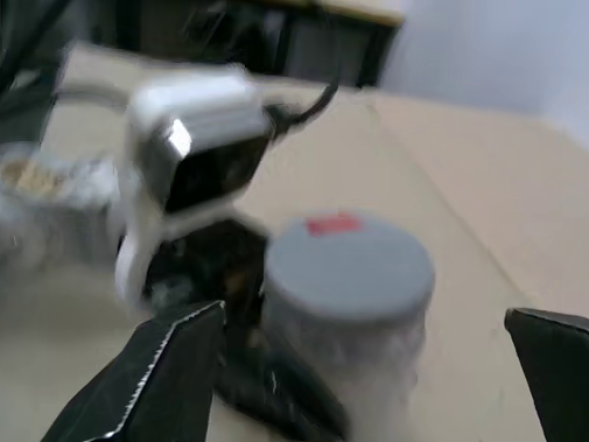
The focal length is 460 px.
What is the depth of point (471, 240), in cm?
44.4
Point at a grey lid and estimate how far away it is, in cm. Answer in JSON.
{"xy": [352, 267], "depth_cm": 11.8}
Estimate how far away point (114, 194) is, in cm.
21.4
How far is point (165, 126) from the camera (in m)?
0.138
